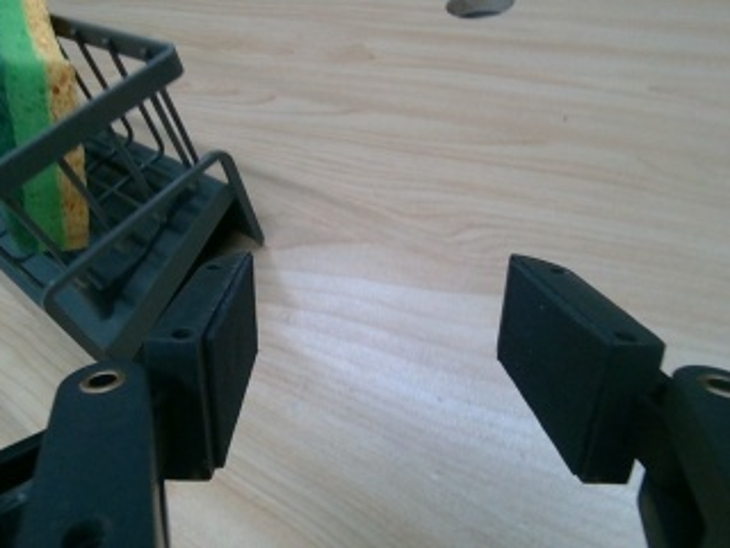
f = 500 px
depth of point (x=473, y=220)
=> 0.239 meters.
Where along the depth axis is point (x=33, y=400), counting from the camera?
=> 0.209 meters.
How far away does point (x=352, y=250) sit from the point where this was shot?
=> 0.237 meters.
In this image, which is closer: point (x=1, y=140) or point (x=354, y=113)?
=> Point (x=1, y=140).
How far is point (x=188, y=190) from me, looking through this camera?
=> 0.218 meters.
